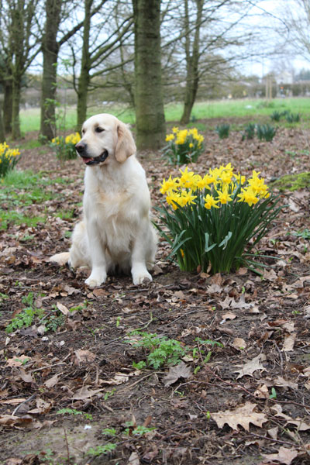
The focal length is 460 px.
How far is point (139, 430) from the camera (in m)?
1.927
